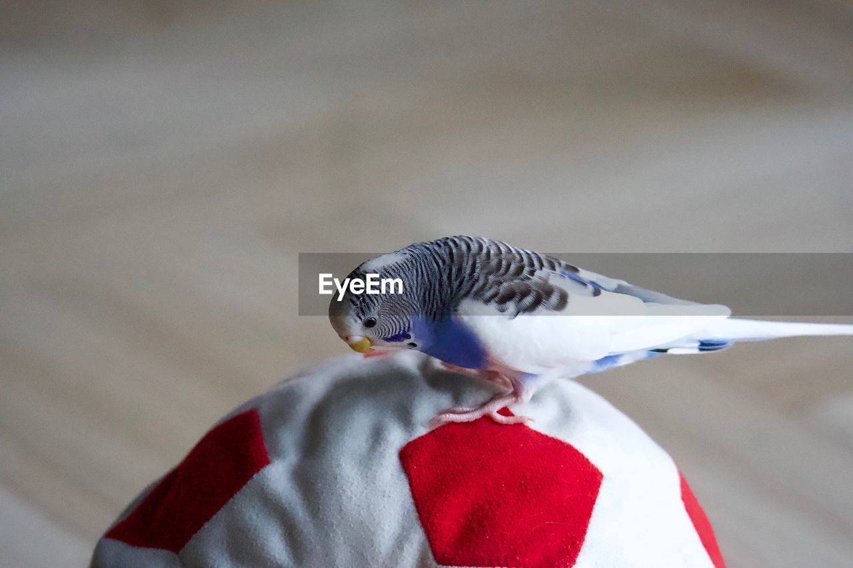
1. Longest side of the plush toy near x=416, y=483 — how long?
19.5cm.
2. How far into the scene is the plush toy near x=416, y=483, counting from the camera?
44.8cm.
